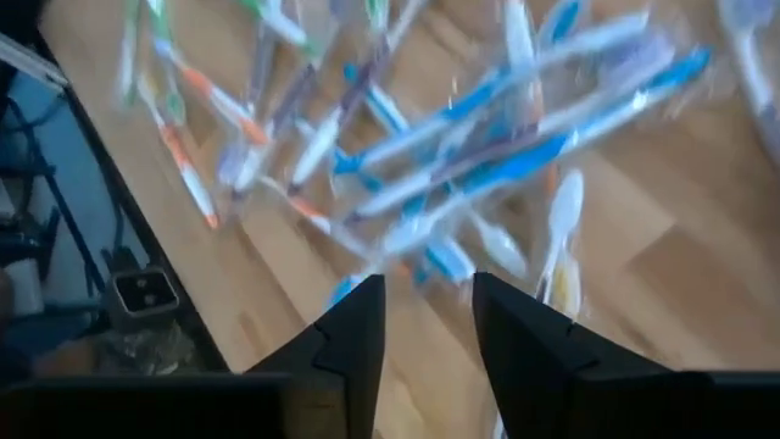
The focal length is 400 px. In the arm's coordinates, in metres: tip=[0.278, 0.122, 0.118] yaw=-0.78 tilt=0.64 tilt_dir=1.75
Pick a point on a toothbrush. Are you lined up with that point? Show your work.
Toothbrush: at (168, 134)
Spot straight below the gripper: (534, 253)
Error right in the image ≈ -0.317 m
Error up in the image ≈ 0.092 m
Image right, in the arm's axes = (cos(yaw), sin(yaw)) = (cos(-0.78), sin(-0.78)) = (0.711, -0.703)
Image up, in the arm's axes = (-sin(yaw), cos(yaw)) = (0.703, 0.711)
Move = error right × image right + error up × image up = -0.317 × (0.711, -0.703) + 0.092 × (0.703, 0.711) = (-0.161, 0.288) m
New position = tip + move = (0.278, 0.122) + (-0.161, 0.288) = (0.117, 0.410) m
Distance to move = √((-0.161)² + 0.288²) = 0.330 m
Lined up (within 0.02 m)? 0.330 ≥ 0.02, so no
